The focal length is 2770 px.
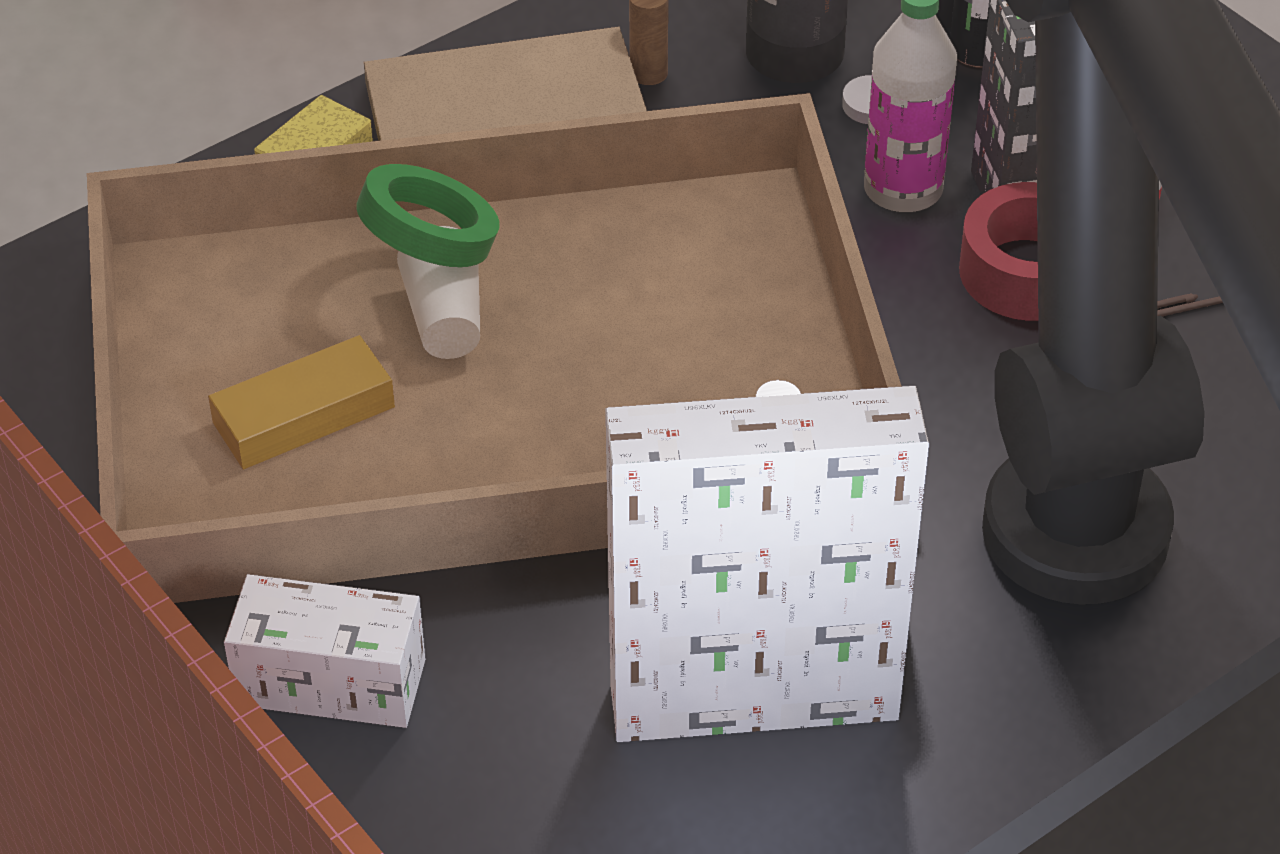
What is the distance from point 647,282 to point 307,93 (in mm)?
1559

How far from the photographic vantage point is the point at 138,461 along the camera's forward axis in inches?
83.97

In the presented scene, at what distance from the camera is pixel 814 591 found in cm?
185.0

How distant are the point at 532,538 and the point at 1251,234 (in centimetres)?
66.3

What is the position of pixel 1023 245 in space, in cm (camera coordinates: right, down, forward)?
(31.8, -15.1, 229.6)

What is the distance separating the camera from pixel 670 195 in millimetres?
2334

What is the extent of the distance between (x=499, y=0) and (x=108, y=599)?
2088 millimetres

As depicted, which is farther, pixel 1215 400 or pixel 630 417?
pixel 1215 400

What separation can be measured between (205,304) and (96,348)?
0.501 feet

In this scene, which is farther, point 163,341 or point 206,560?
point 163,341

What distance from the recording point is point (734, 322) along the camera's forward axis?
2.232 meters

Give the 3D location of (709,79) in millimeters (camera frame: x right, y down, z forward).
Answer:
(61, -307, 2440)

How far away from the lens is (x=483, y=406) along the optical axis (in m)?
2.171

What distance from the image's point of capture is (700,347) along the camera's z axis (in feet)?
7.262

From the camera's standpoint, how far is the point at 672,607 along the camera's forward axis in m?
1.848

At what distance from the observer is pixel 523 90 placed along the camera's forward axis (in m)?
2.393

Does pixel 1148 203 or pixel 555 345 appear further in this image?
pixel 555 345
